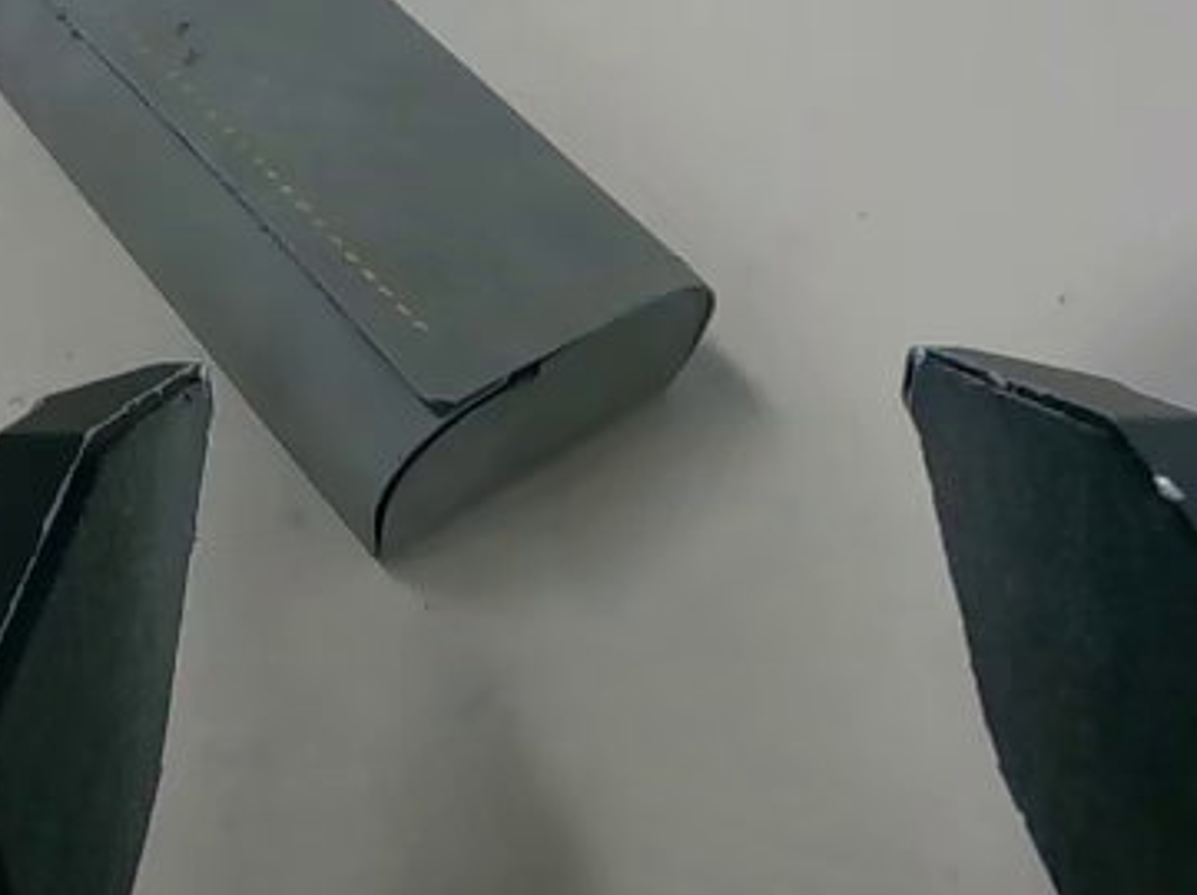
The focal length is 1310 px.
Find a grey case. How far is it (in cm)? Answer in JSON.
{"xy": [402, 273], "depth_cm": 14.8}
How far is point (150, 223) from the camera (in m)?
0.17
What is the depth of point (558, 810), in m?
0.14
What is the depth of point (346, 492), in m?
0.15
